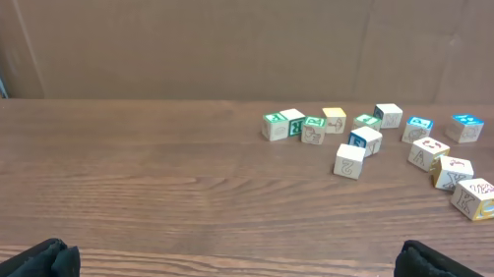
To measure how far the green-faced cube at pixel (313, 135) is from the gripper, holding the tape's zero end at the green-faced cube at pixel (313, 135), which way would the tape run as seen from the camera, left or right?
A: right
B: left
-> B
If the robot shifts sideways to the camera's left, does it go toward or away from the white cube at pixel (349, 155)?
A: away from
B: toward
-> A
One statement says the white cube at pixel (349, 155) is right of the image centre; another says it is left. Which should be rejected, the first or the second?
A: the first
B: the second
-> B
